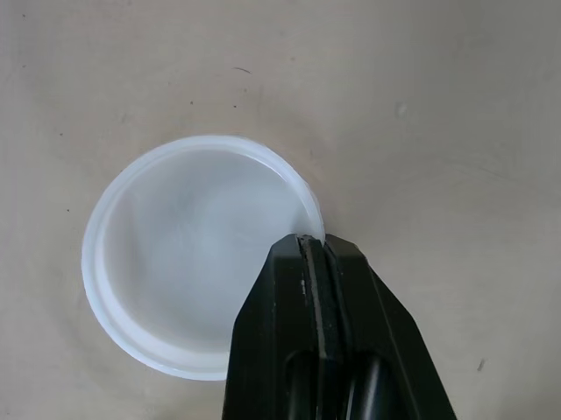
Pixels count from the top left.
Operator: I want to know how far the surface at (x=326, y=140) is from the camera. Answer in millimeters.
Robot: Approximately 96mm
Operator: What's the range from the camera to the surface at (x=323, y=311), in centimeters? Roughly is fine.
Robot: Approximately 6cm
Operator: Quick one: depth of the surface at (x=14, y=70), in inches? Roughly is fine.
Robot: Approximately 4in
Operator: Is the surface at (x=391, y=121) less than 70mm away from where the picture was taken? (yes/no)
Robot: No
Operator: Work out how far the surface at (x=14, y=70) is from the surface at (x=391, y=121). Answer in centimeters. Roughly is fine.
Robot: Approximately 11cm
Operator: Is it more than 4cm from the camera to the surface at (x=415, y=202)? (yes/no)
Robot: Yes
